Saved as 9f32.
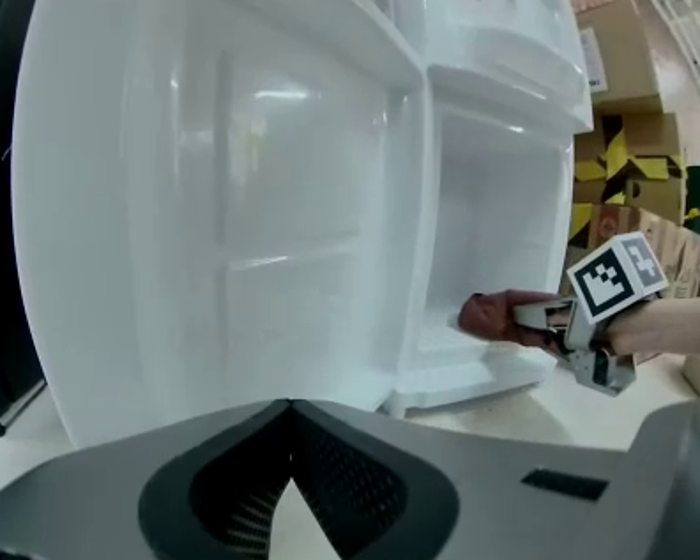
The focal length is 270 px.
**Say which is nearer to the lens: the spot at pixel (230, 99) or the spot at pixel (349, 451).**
the spot at pixel (349, 451)

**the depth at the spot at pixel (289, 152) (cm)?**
15.0 centimetres

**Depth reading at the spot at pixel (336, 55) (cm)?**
16.3 centimetres

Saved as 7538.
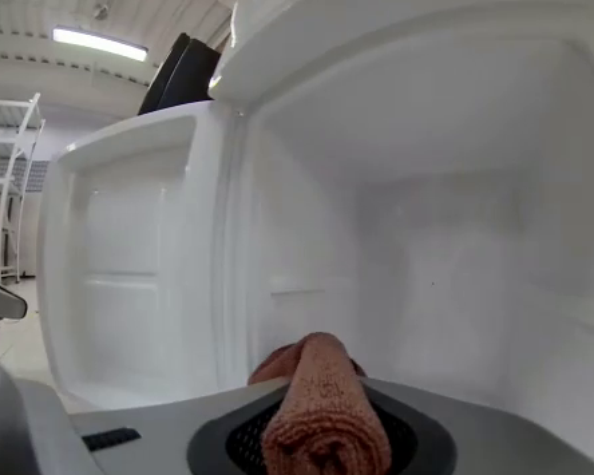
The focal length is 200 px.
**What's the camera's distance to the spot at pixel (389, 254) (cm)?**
23.9 centimetres

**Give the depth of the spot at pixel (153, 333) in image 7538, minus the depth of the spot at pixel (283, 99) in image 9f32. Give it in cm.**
4.2 centimetres

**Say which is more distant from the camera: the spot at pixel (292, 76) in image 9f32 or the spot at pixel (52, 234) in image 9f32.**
the spot at pixel (292, 76) in image 9f32

